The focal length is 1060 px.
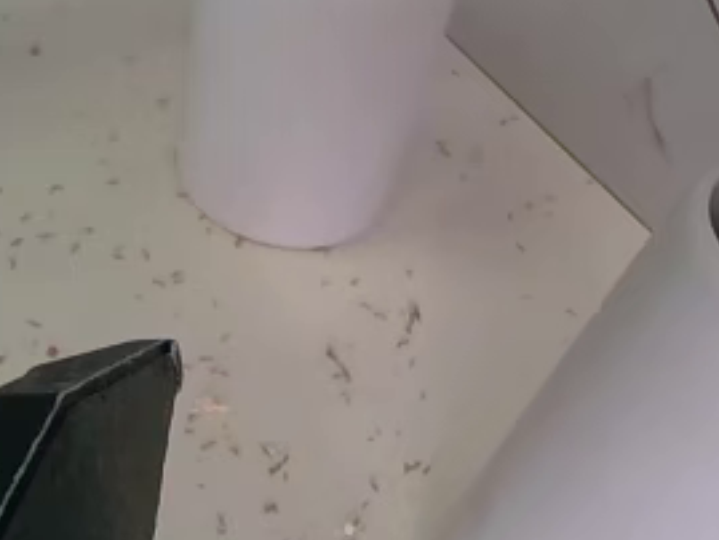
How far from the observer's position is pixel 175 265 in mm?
339

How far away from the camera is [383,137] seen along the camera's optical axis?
32.9 cm

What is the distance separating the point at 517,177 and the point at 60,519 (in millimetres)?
357

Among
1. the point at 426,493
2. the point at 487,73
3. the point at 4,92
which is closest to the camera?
the point at 426,493

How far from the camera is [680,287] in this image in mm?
184

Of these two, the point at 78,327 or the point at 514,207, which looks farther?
the point at 514,207

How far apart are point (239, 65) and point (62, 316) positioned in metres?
0.090

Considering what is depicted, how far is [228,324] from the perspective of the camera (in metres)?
0.327

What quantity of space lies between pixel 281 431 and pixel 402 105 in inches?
4.15

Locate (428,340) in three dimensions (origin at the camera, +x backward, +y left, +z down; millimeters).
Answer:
(-343, -23, 23)

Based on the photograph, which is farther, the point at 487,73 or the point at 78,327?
the point at 487,73

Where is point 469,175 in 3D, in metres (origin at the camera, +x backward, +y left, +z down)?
(-0.411, -0.043, -0.037)

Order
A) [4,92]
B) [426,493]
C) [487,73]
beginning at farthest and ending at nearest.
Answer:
[487,73] > [4,92] > [426,493]

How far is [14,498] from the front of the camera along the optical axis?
0.068 meters

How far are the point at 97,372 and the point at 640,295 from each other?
13.3cm

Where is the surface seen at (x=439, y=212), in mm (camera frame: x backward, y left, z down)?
(-390, -30, -21)

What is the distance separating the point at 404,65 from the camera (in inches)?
12.30

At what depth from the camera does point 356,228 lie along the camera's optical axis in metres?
0.356

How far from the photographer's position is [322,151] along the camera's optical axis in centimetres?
32.1

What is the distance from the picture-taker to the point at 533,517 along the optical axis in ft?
0.729

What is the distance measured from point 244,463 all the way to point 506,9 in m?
0.301
